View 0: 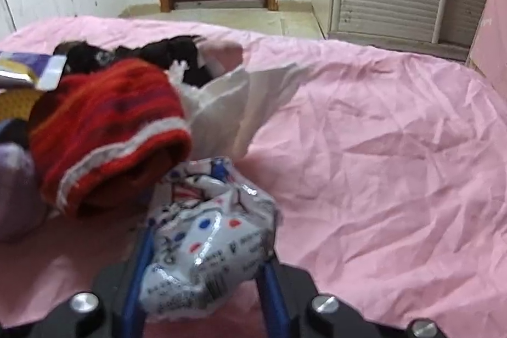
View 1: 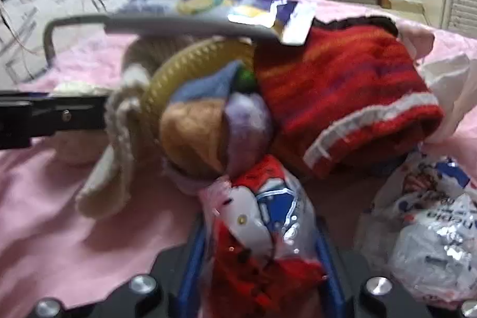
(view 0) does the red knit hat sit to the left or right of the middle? left
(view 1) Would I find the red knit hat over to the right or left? right
